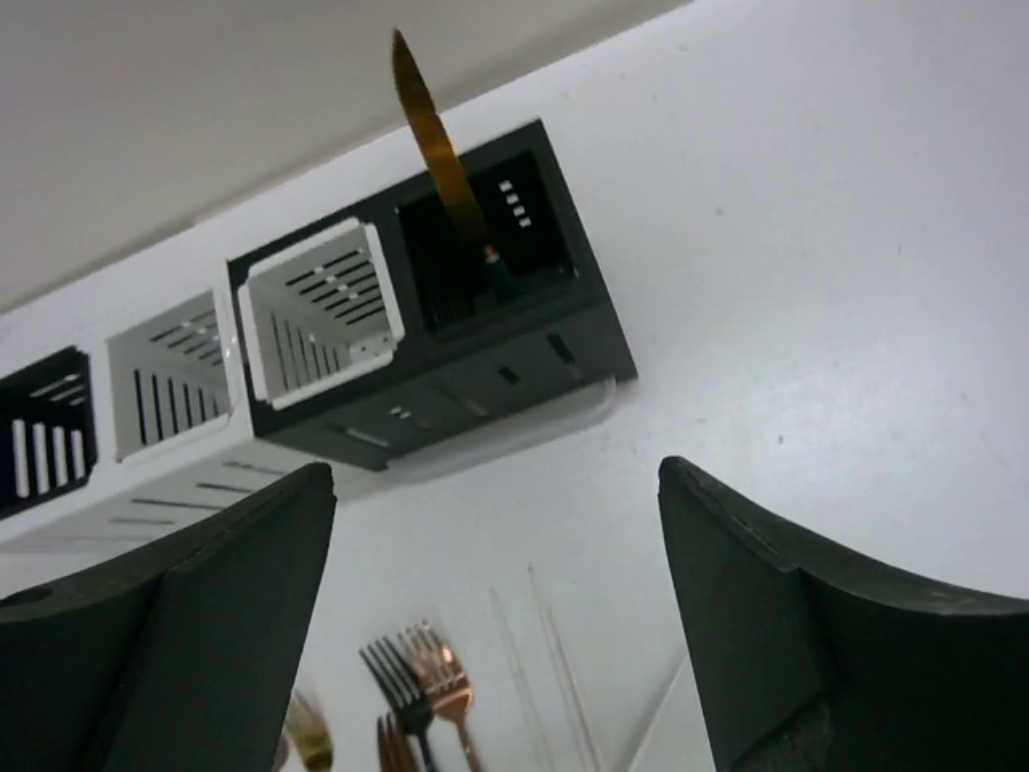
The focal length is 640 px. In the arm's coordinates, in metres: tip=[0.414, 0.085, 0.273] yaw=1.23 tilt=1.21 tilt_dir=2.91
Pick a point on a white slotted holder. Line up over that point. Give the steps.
White slotted holder: at (323, 325)
Going straight down, the gripper lands at: (631, 547)
Offset right in the image ~ -0.173 m
Offset up in the image ~ 0.136 m
Image right, in the arm's axes = (cos(yaw), sin(yaw)) = (cos(1.23), sin(1.23)) = (0.334, 0.942)
Image up, in the arm's axes = (-sin(yaw), cos(yaw)) = (-0.942, 0.334)
Move = offset right * image right + offset up * image up = -0.173 * (0.334, 0.942) + 0.136 * (-0.942, 0.334) = (-0.186, -0.118) m
Goal = tip + move = (0.414, 0.085) + (-0.186, -0.118) = (0.228, -0.033) m
Distance to move = sqrt((-0.186)**2 + (-0.118)**2) = 0.220 m
Already lined up (within 0.02 m)? 0.220 >= 0.02, so no
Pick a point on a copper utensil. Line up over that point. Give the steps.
Copper utensil: at (434, 660)
Going straight down, the gripper lands at: (631, 547)
Offset right in the image ~ -0.122 m
Offset up in the image ~ -0.065 m
Image right, in the arm's axes = (cos(yaw), sin(yaw)) = (cos(1.23), sin(1.23)) = (0.334, 0.942)
Image up, in the arm's axes = (-sin(yaw), cos(yaw)) = (-0.942, 0.334)
Move = offset right * image right + offset up * image up = -0.122 * (0.334, 0.942) + (-0.065) * (-0.942, 0.334) = (0.020, -0.137) m
Goal = tip + move = (0.414, 0.085) + (0.020, -0.137) = (0.434, -0.052) m
Distance to move = sqrt(0.020**2 + (-0.137)**2) = 0.138 m
Already lined up (within 0.02 m)? 0.138 >= 0.02, so no
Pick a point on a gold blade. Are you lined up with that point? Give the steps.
Gold blade: at (447, 176)
Going straight down, the gripper lands at: (631, 547)
Offset right in the image ~ -0.054 m
Offset up in the image ~ 0.159 m
Image right, in the arm's axes = (cos(yaw), sin(yaw)) = (cos(1.23), sin(1.23)) = (0.334, 0.942)
Image up, in the arm's axes = (-sin(yaw), cos(yaw)) = (-0.942, 0.334)
Move = offset right * image right + offset up * image up = -0.054 * (0.334, 0.942) + 0.159 * (-0.942, 0.334) = (-0.168, 0.002) m
Goal = tip + move = (0.414, 0.085) + (-0.168, 0.002) = (0.246, 0.087) m
Distance to move = sqrt((-0.168)**2 + 0.002**2) = 0.168 m
Lined up (within 0.02 m)? 0.168 >= 0.02, so no
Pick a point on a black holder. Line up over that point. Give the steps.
Black holder: at (484, 354)
Going straight down, the gripper lands at: (631, 547)
Offset right in the image ~ -0.046 m
Offset up in the image ~ 0.080 m
Image right, in the arm's axes = (cos(yaw), sin(yaw)) = (cos(1.23), sin(1.23)) = (0.334, 0.942)
Image up, in the arm's axes = (-sin(yaw), cos(yaw)) = (-0.942, 0.334)
Move = offset right * image right + offset up * image up = -0.046 * (0.334, 0.942) + 0.080 * (-0.942, 0.334) = (-0.091, -0.017) m
Goal = tip + move = (0.414, 0.085) + (-0.091, -0.017) = (0.323, 0.068) m
Distance to move = sqrt((-0.091)**2 + (-0.017)**2) = 0.093 m
Already lined up (within 0.02 m)? 0.093 >= 0.02, so no
